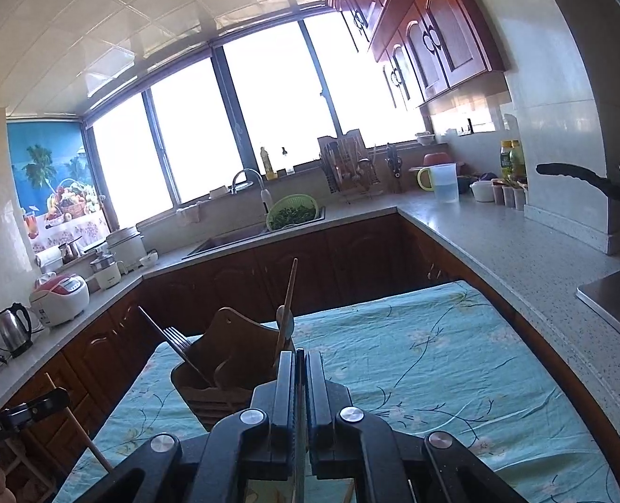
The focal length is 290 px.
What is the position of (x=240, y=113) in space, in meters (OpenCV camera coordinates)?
(-0.485, -1.016, 1.893)

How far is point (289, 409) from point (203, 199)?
2118 mm

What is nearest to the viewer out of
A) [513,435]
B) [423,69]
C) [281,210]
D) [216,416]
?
[513,435]

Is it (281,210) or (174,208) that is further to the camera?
(174,208)

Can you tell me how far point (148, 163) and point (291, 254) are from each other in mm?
1549

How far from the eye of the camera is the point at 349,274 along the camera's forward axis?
142.1 cm

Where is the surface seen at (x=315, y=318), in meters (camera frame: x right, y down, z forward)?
(0.012, 0.145, 0.614)

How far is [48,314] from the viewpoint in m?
0.93

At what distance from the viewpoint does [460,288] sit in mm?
567

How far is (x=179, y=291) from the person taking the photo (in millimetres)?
1492

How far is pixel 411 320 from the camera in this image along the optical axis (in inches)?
20.44

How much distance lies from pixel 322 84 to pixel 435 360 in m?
1.96

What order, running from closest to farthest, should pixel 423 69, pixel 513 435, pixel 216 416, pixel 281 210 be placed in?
pixel 513 435 → pixel 216 416 → pixel 423 69 → pixel 281 210

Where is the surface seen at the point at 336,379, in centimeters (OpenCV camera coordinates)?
(4.3, 20.0, 42.5)

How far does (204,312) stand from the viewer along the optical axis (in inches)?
60.07

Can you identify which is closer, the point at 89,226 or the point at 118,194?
the point at 89,226

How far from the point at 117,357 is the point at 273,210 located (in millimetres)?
1184

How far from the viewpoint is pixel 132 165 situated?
202.0cm

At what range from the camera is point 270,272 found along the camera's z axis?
1438 mm

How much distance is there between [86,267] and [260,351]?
6.201 feet

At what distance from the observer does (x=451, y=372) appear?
360mm

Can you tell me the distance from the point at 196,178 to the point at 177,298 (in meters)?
1.01

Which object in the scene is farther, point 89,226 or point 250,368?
point 89,226
